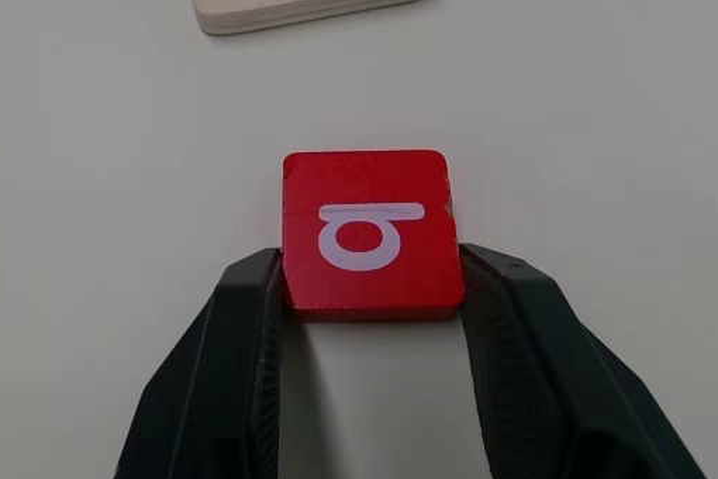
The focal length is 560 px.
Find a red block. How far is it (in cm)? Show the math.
Location: (369, 226)
Opposite edges: (283, 235), (455, 235)
Size in the image = 455 - 283 = 172 px
Physical size ≈ 3.0 cm
Distance = focal length · physical size / size in the image = 560 · 3.0 / 172 = 9.8 cm
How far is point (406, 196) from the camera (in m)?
0.100
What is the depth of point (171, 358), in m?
0.069
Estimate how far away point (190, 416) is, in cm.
6.1
